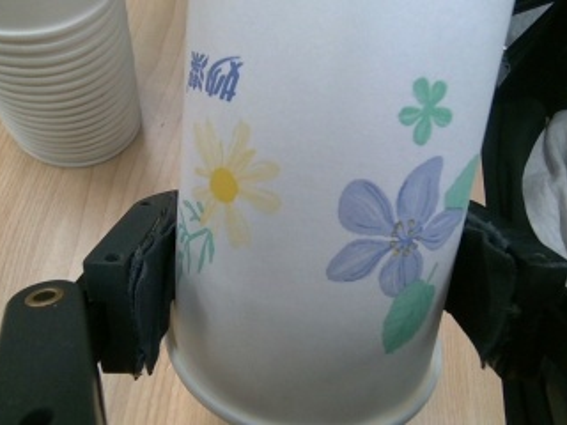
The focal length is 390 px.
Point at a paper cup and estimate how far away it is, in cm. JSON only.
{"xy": [341, 87], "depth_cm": 5.5}
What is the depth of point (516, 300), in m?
0.067
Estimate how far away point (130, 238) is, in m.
0.079
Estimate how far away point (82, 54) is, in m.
0.150
